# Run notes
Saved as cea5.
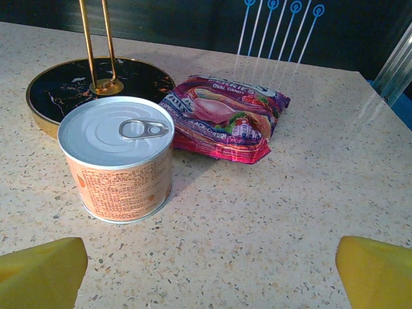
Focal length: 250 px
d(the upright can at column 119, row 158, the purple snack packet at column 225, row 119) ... 11.9 centimetres
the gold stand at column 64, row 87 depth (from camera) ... 26.8 centimetres
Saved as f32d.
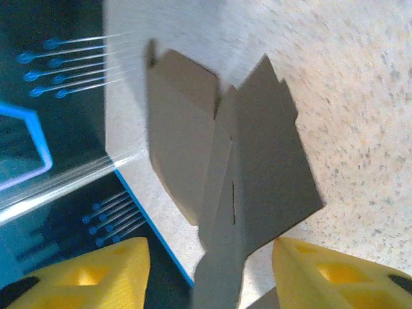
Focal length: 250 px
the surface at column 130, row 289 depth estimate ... 7.4 centimetres
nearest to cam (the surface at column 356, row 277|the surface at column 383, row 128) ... the surface at column 356, row 277
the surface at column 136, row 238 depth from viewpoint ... 8.8 centimetres
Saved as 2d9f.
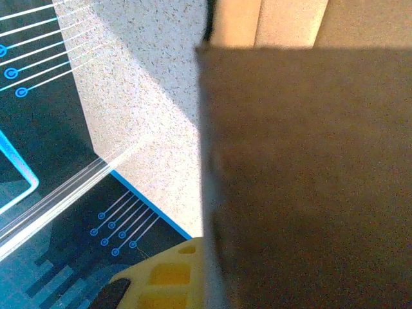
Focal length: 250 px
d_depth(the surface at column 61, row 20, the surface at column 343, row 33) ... 19.7 centimetres
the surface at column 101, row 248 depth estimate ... 60.3 centimetres
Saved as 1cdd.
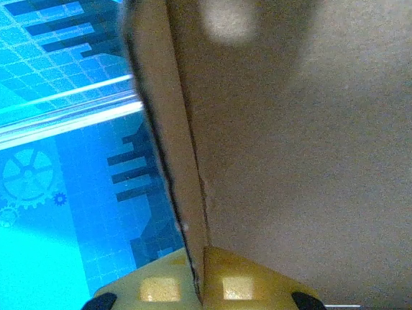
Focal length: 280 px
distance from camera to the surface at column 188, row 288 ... 6.6 centimetres
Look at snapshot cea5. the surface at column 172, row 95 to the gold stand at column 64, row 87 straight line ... 12.1 centimetres
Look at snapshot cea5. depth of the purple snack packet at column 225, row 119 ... 24.0 centimetres
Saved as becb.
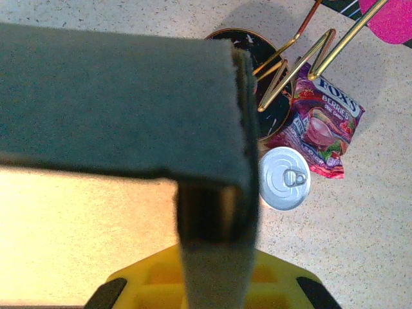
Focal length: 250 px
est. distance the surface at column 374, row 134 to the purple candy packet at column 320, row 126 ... 15.3 centimetres
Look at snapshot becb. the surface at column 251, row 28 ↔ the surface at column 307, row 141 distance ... 18.4 centimetres
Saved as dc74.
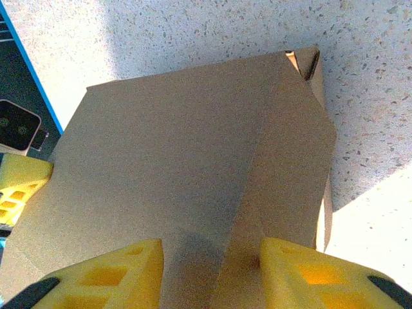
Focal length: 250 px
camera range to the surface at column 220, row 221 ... 9.4 centimetres
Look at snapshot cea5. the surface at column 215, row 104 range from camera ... 25.3 centimetres
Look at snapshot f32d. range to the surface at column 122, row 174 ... 70.0 centimetres
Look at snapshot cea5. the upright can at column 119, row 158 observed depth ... 15.1 centimetres
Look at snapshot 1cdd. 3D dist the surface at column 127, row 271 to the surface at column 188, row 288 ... 61.4 centimetres
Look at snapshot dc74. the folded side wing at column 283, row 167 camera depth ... 11.3 centimetres
